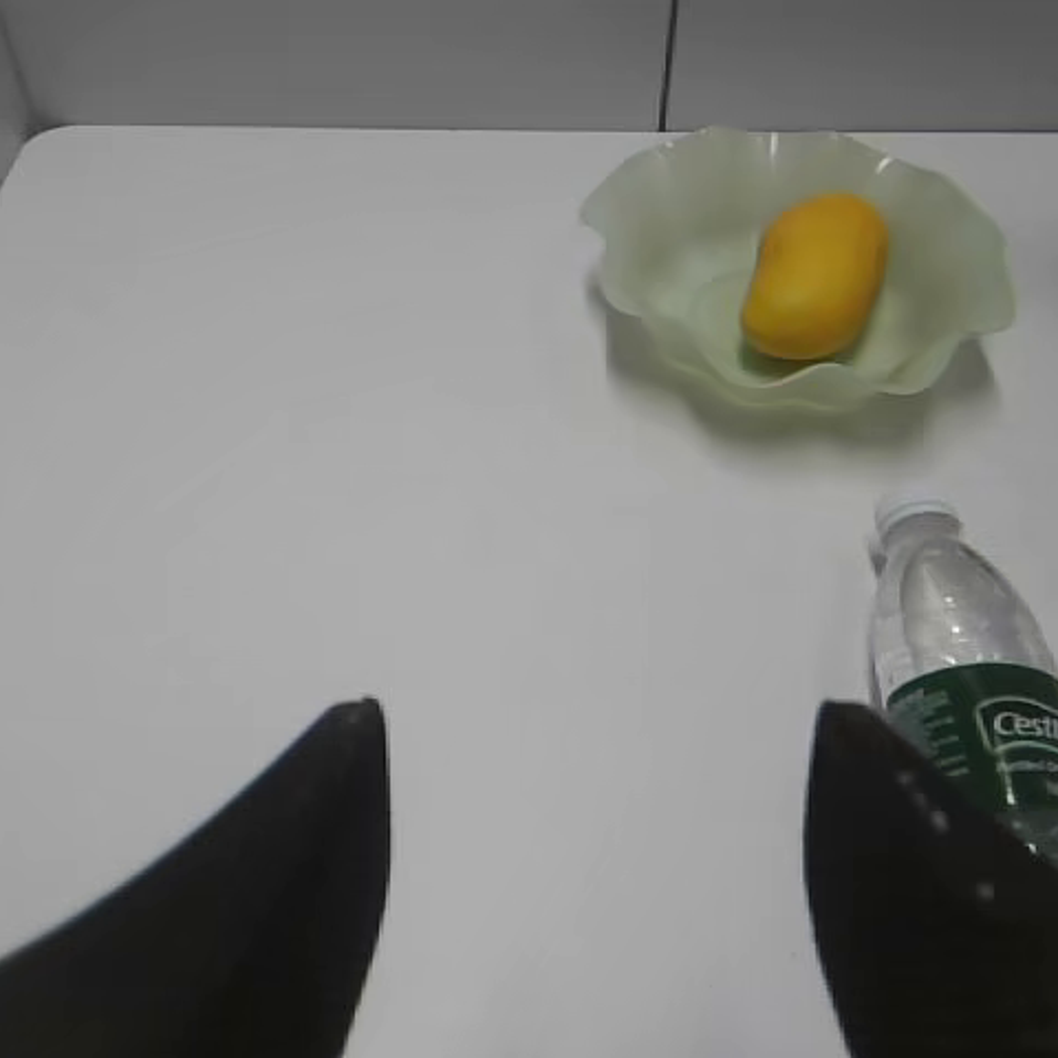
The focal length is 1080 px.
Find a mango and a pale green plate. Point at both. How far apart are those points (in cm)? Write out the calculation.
Mango: pixel (818, 276), depth: about 52.0 cm
Pale green plate: pixel (682, 214), depth: about 59.7 cm
Gap across the image: about 7.6 cm
Depth gap = 59.7 - 52.0 = 7.7 cm
Straight-line distance = sqrt(gap across the image^2 + depth gap^2) = sqrt(7.6^2 + 7.7^2) = 10.8 cm
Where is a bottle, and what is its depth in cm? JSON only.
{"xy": [970, 688], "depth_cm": 35.8}
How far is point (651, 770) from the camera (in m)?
0.389
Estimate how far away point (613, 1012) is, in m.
0.332
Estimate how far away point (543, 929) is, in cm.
34.9
